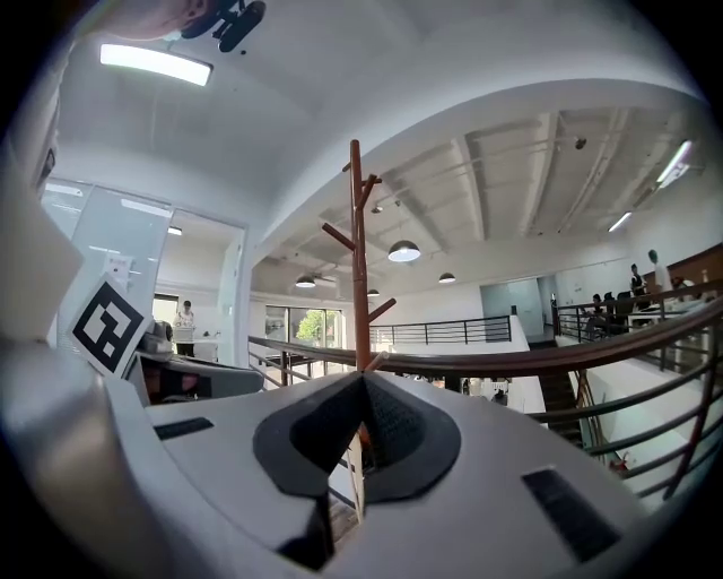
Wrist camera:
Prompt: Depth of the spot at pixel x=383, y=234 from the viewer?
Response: ~482 cm

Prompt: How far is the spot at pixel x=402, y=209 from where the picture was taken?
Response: ~360 cm

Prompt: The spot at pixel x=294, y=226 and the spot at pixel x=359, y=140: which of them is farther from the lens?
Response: the spot at pixel x=294, y=226

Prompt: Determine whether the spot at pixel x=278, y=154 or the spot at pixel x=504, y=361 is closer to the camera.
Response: the spot at pixel x=504, y=361

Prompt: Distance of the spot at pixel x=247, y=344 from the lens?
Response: ~176 cm

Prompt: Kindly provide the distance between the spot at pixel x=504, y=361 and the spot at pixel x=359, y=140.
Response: ~156 cm

